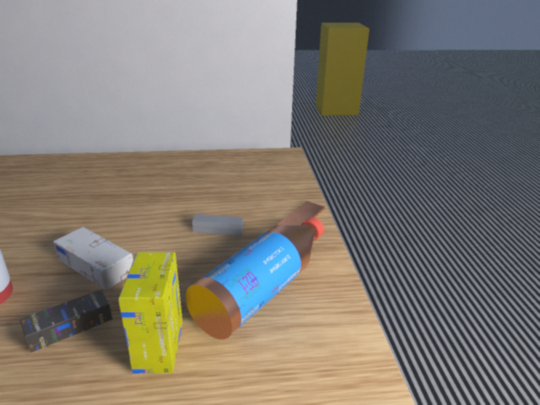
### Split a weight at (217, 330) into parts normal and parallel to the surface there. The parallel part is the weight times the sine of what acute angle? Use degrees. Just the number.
90

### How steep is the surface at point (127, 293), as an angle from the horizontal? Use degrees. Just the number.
1

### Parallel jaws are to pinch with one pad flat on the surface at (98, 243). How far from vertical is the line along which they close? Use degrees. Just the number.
0

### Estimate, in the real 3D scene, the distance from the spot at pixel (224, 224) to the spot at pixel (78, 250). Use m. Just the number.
0.198

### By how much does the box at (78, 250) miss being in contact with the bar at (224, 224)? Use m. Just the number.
0.113

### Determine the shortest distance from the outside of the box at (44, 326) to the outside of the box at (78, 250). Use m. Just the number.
0.025

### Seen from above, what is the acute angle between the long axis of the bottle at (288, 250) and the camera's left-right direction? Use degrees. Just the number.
53

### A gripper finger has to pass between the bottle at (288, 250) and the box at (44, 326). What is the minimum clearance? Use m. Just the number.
0.085

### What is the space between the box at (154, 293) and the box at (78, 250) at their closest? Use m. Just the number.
0.082

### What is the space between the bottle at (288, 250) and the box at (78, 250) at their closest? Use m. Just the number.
0.116

